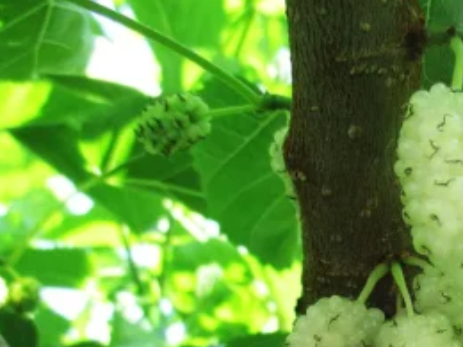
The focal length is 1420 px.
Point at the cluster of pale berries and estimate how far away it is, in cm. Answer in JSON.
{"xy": [442, 296], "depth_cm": 21.8}
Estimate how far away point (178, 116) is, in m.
0.239
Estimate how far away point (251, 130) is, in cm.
33.2
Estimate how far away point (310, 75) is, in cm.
22.3
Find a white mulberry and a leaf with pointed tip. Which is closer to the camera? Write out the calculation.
White mulberry: pixel (453, 178), depth ≈ 19.7 cm
Leaf with pointed tip: pixel (246, 182), depth ≈ 33.7 cm
Comparison: 19.7 < 33.7
Answer: white mulberry
